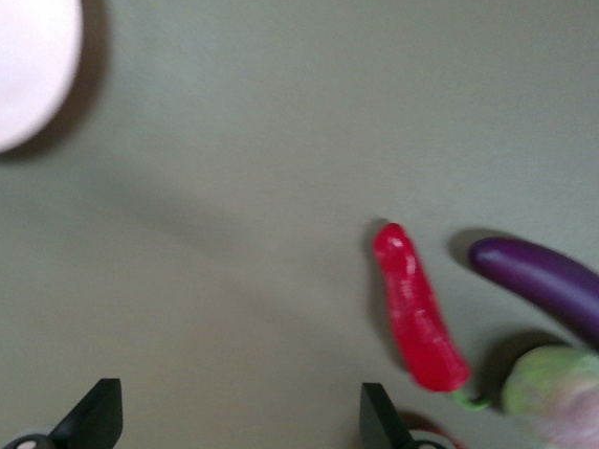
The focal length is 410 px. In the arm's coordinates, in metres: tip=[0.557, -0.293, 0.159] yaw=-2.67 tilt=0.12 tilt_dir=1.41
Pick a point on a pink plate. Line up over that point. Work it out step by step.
Pink plate: pixel (4, 53)
Going straight down, the gripper lands at: (269, 291)
Error right in the image ~ -0.195 m
Error up in the image ~ 0.186 m
Image right, in the arm's axes = (cos(yaw), sin(yaw)) = (cos(-2.67), sin(-2.67)) = (-0.891, -0.454)
Image up, in the arm's axes = (-sin(yaw), cos(yaw)) = (0.454, -0.891)
Move = error right * image right + error up * image up = -0.195 * (-0.891, -0.454) + 0.186 * (0.454, -0.891) = (0.258, -0.077) m
Target = tip + move = (0.557, -0.293) + (0.258, -0.077) = (0.815, -0.370) m
Length of the move = sqrt(0.258**2 + (-0.077)**2) = 0.269 m
Lined up to begin with (within 0.02 m)? 0.269 >= 0.02, so no
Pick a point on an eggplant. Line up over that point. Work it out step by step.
Eggplant: pixel (537, 273)
Going straight down, the gripper lands at: (269, 291)
Error right in the image ~ 0.190 m
Error up in the image ~ 0.022 m
Image right, in the arm's axes = (cos(yaw), sin(yaw)) = (cos(-2.67), sin(-2.67)) = (-0.891, -0.454)
Image up, in the arm's axes = (-sin(yaw), cos(yaw)) = (0.454, -0.891)
Move = error right * image right + error up * image up = 0.190 * (-0.891, -0.454) + 0.022 * (0.454, -0.891) = (-0.159, -0.106) m
Target = tip + move = (0.557, -0.293) + (-0.159, -0.106) = (0.398, -0.399) m
Length of the move = sqrt((-0.159)**2 + (-0.106)**2) = 0.191 m
Lined up to begin with (within 0.02 m)? 0.191 >= 0.02, so no
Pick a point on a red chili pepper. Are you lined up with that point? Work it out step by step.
Red chili pepper: pixel (439, 368)
Going straight down, the gripper lands at: (269, 291)
Error right in the image ~ 0.126 m
Error up in the image ~ -0.048 m
Image right, in the arm's axes = (cos(yaw), sin(yaw)) = (cos(-2.67), sin(-2.67)) = (-0.891, -0.454)
Image up, in the arm's axes = (-sin(yaw), cos(yaw)) = (0.454, -0.891)
Move = error right * image right + error up * image up = 0.126 * (-0.891, -0.454) + (-0.048) * (0.454, -0.891) = (-0.134, -0.014) m
Target = tip + move = (0.557, -0.293) + (-0.134, -0.014) = (0.423, -0.307) m
Length of the move = sqrt((-0.134)**2 + (-0.014)**2) = 0.135 m
Lined up (within 0.02 m)? 0.135 >= 0.02, so no
